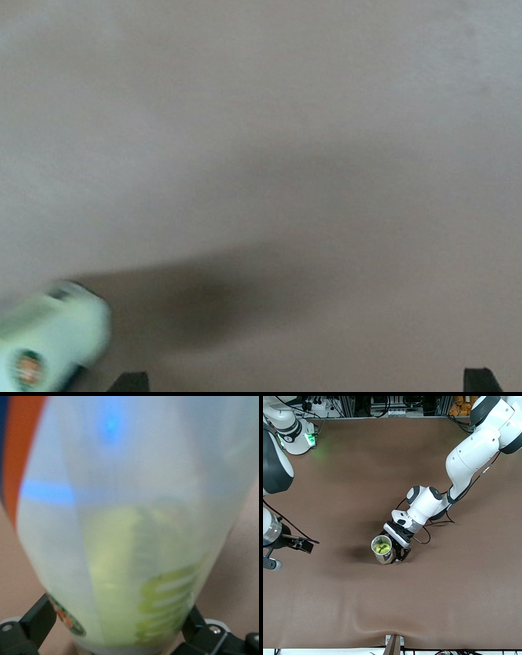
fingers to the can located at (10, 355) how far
28.3 centimetres
